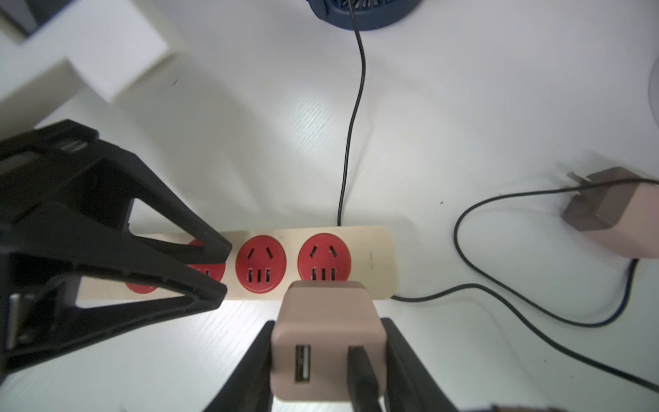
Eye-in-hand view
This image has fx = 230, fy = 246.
The distance from the camera to point x=594, y=81 is 19.9 cm.
Relative to the camera, point x=456, y=366 is deeper than point x=344, y=383 by 9.0 cm.
Looking at point x=426, y=208 and point x=249, y=266, what sits nearer the lens is point x=249, y=266.
Measured in 3D, the distance from point x=426, y=208 to point x=594, y=81 is 18.1 cm.
Point x=367, y=358 has a depth from the camera of 7.2 cm.
Point x=456, y=366 and point x=249, y=266 are 16.3 cm apart.
Point x=137, y=29 appears at a camera distance of 7.4 cm.
